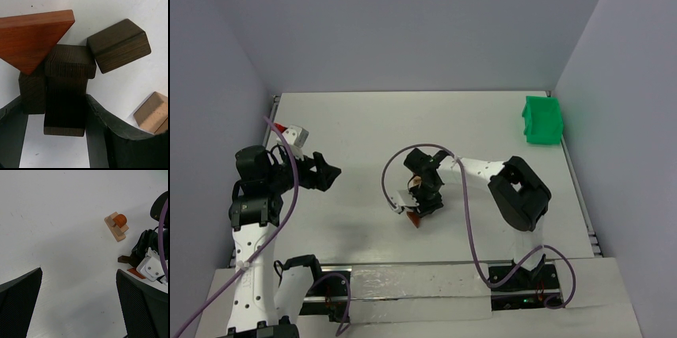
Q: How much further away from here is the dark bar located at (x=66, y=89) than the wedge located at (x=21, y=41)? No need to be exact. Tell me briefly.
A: It's 3 centimeters deeper.
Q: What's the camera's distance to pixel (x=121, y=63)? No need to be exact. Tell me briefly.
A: The camera is 11 centimeters from pixel (x=121, y=63).
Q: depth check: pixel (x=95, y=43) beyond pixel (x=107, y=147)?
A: yes
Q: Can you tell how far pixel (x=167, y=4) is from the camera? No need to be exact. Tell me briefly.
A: Approximately 12 centimeters.
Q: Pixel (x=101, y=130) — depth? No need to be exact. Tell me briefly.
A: Close to 8 centimeters.
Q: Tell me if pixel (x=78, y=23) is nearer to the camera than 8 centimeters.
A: no
